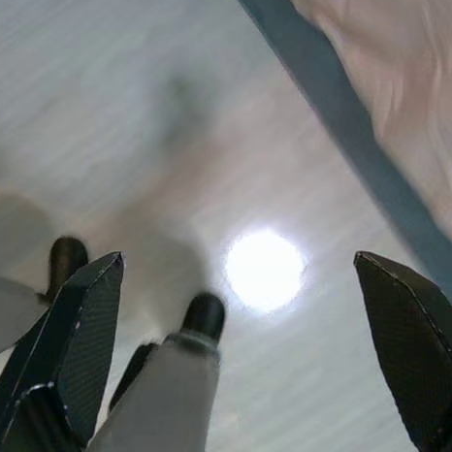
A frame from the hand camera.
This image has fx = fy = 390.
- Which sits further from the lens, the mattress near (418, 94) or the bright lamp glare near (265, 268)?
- The bright lamp glare is the more distant one.
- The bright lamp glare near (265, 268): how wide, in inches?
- It measures about 5.4 in.
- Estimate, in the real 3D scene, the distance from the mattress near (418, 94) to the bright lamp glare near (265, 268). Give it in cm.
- 37.5 cm or so.
